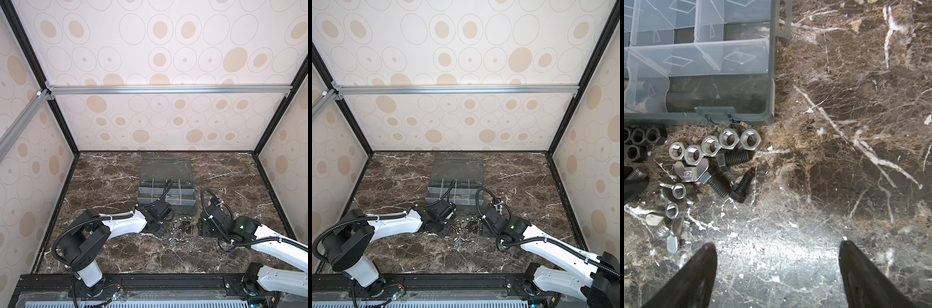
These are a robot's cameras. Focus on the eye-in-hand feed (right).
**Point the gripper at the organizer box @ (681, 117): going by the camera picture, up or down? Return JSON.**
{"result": "up"}

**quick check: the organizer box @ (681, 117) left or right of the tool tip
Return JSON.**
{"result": "left"}

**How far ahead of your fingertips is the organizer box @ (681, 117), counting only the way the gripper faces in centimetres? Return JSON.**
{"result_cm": 11.1}

